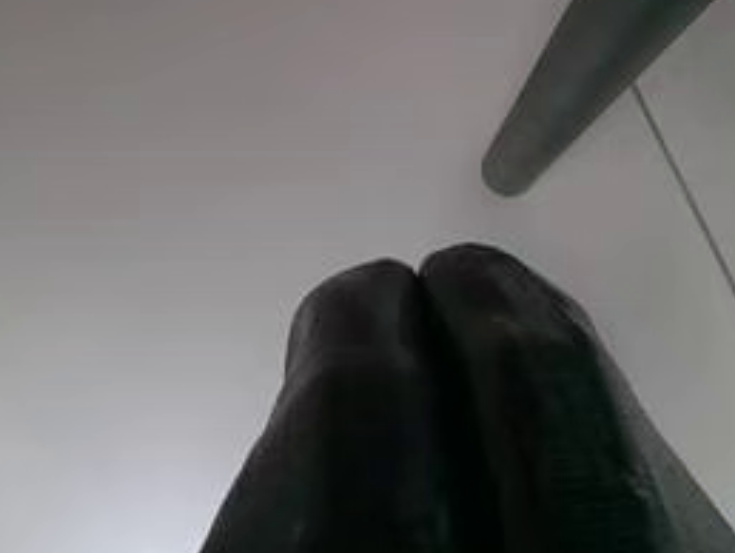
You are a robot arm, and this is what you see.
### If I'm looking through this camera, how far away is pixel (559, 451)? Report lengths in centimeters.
I'd estimate 6.6 cm.

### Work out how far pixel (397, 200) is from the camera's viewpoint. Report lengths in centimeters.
65.8 cm from the camera.

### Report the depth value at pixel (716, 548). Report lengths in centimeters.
6.6 cm from the camera.

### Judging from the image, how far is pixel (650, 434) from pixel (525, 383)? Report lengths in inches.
Roughly 0.3 in in a straight line.

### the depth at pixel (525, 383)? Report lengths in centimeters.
About 7.1 cm.

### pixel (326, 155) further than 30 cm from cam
Yes

